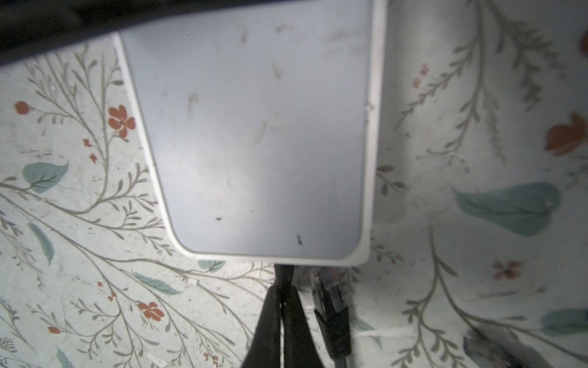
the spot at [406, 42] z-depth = 6.4 cm
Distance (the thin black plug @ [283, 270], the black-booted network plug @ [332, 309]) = 2.6 cm
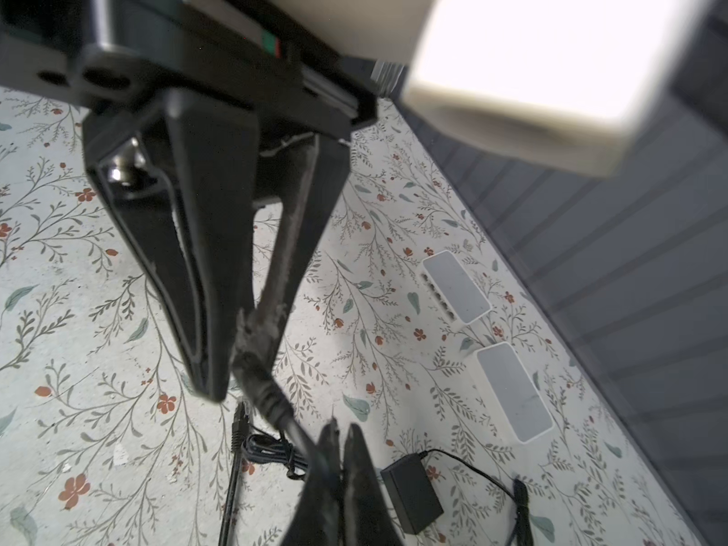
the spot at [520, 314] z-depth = 50.1 cm
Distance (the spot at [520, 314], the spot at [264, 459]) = 41.7 cm
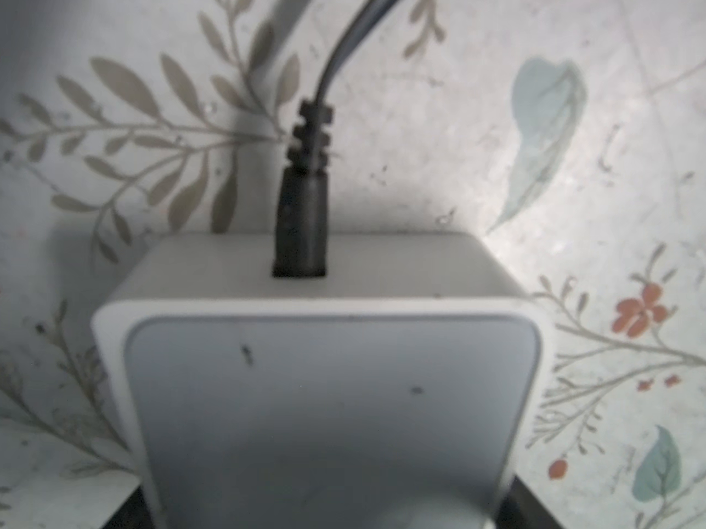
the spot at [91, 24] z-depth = 5.2 cm
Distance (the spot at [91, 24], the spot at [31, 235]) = 3.8 cm
